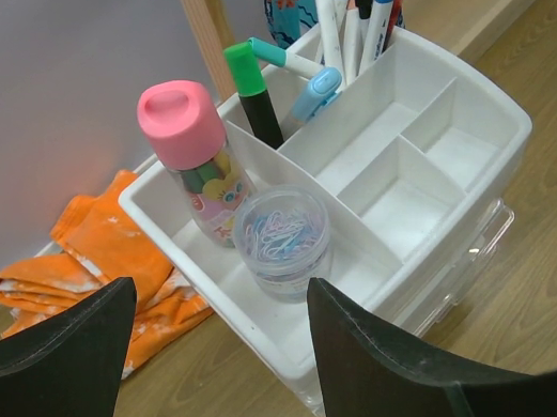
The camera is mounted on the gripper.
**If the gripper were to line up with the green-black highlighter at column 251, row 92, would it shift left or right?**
right

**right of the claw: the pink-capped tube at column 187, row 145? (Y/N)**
N

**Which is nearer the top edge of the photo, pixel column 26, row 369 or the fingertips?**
the fingertips

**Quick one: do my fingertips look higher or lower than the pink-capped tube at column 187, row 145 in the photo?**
lower

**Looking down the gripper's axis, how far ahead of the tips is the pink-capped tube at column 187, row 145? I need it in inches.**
3.9 in

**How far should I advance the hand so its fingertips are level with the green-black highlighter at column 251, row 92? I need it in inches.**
6.9 in

